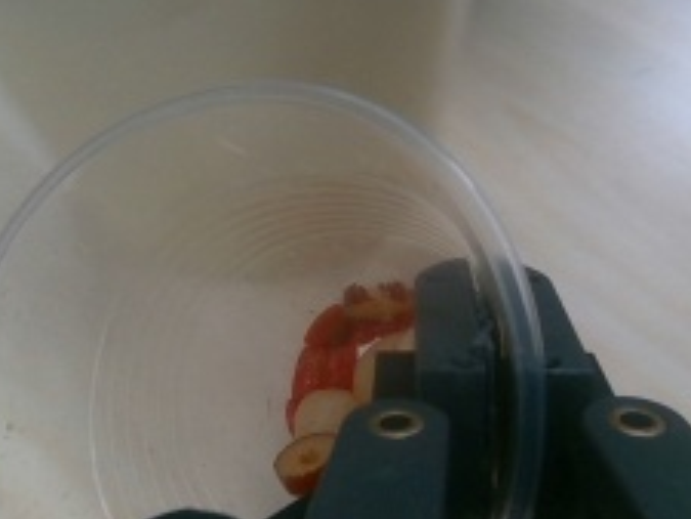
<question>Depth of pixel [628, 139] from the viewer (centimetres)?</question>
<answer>25.6 cm</answer>
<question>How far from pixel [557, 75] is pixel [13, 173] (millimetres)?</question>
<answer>213 mm</answer>
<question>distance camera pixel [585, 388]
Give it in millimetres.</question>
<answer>76 mm</answer>
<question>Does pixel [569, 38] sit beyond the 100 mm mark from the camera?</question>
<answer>Yes</answer>
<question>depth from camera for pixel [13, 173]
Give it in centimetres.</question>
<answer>24.9 cm</answer>
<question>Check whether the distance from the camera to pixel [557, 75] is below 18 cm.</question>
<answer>No</answer>
